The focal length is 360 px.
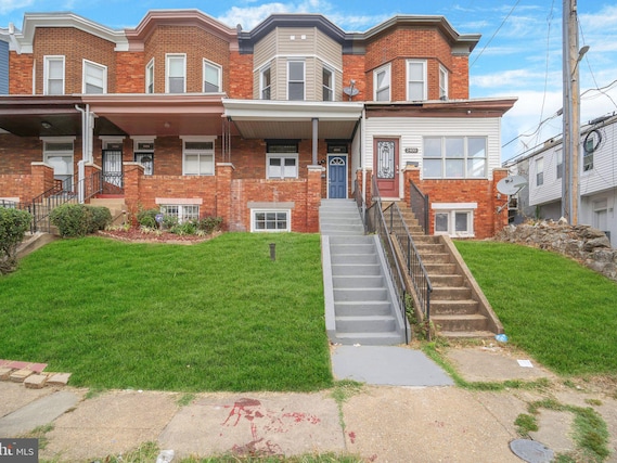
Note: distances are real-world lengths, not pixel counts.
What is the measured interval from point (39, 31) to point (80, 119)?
5.06m

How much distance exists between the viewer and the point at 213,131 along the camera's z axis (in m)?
15.2

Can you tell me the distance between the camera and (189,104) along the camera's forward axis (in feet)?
42.7

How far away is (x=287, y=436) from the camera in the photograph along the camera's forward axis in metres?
3.32

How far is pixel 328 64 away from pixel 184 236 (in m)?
9.81

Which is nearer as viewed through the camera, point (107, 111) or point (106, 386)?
point (106, 386)

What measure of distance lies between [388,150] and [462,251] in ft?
18.7

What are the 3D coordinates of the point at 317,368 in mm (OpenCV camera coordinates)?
(111, 1746, 4625)

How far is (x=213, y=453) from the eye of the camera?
121 inches

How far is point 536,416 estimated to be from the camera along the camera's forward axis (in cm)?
382

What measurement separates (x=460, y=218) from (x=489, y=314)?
313 inches

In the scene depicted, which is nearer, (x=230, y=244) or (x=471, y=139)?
(x=230, y=244)

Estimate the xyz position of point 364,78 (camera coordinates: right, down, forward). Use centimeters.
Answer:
(254, -689, 1630)

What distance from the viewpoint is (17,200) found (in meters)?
12.4

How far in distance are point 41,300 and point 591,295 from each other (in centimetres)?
1036

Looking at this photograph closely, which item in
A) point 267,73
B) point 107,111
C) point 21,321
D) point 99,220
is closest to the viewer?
point 21,321

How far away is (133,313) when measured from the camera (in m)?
5.93

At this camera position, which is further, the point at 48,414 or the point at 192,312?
the point at 192,312

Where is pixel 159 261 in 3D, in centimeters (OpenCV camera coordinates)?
(-337, 69, 823)

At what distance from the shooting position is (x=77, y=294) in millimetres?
6656

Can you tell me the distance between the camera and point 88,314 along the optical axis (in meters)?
5.93

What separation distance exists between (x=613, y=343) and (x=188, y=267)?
7.69 m

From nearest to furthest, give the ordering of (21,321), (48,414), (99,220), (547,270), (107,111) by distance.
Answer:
(48,414) < (21,321) < (547,270) < (99,220) < (107,111)
